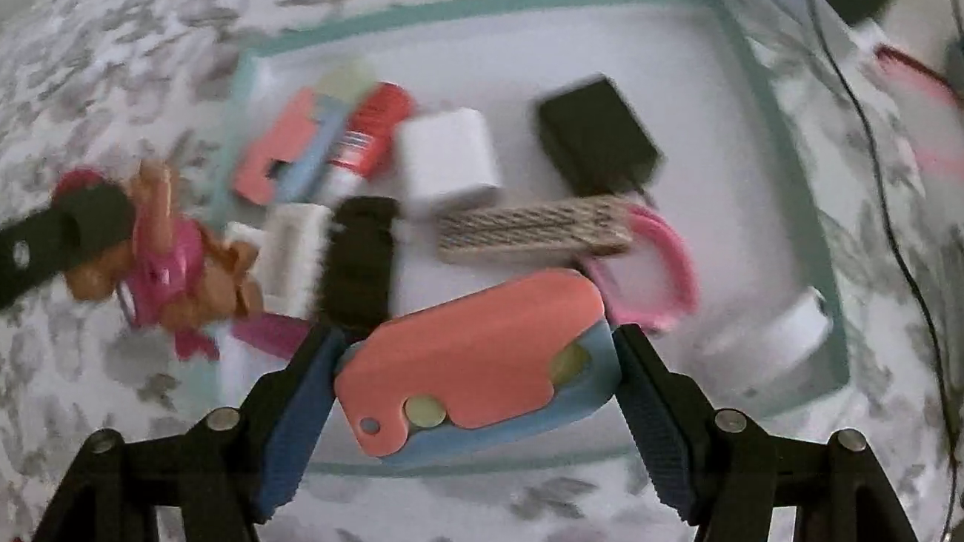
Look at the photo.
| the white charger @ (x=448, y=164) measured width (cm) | 4.1 |
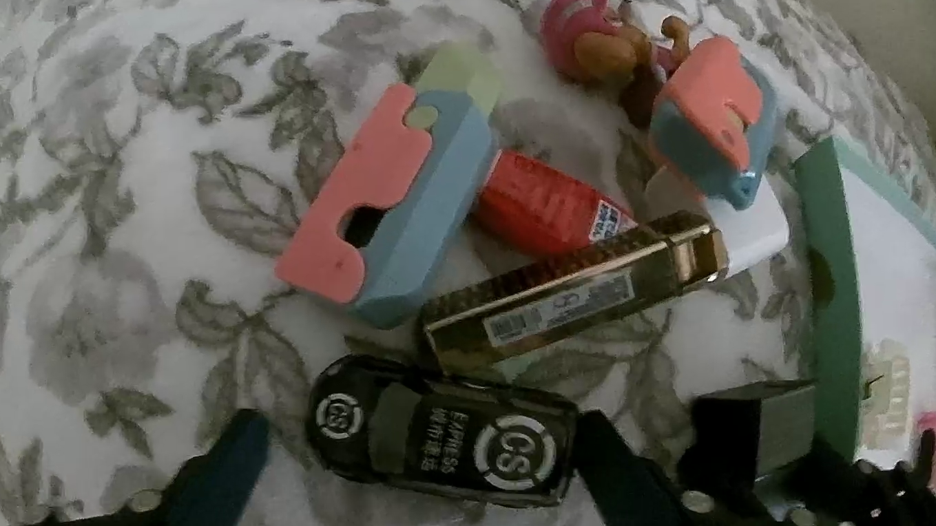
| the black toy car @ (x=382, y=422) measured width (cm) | 2.8 |
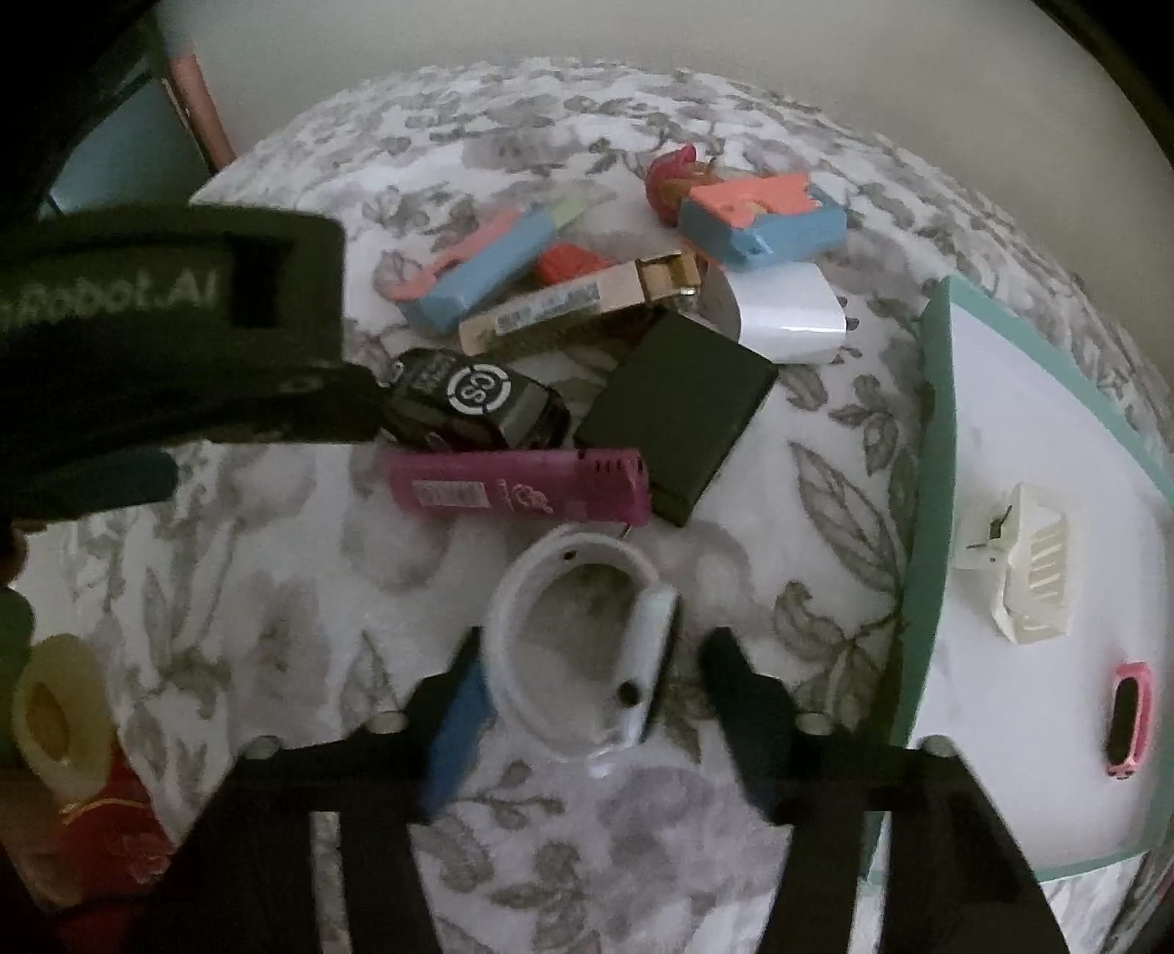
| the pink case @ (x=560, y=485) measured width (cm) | 1.6 |
